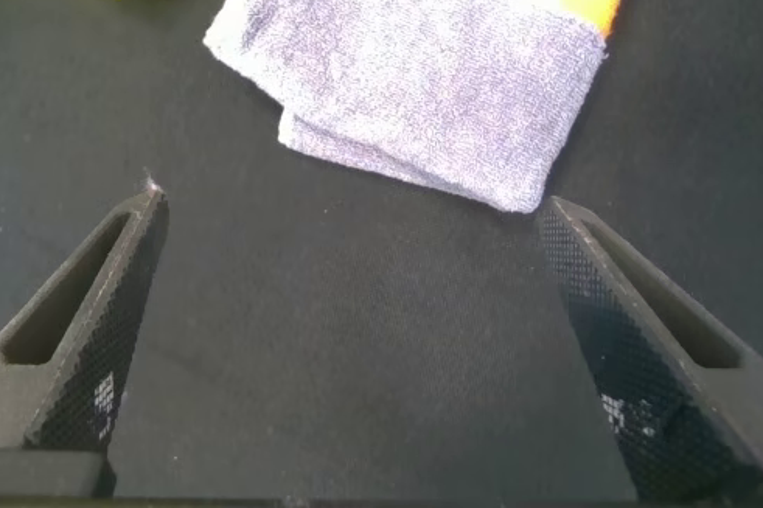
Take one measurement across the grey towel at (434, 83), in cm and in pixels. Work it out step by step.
Physical size ≈ 16.7 cm
Edges: (224, 7), (567, 132)
Apparent size = sqrt((567 - 224)^2 + (132 - 7)^2) = 365 px
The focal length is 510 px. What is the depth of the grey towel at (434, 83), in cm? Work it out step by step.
Distance from the camera = focal length * physical size / apparent size = 510 * 16.7 / 365 = 23.3 cm
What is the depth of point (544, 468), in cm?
28.3
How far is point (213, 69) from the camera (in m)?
0.29
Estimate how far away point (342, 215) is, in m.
0.29
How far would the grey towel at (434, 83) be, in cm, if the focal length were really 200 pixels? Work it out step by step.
Distance from the camera = focal length * physical size / apparent size = 200 * 16.7 / 365 = 9.2 cm
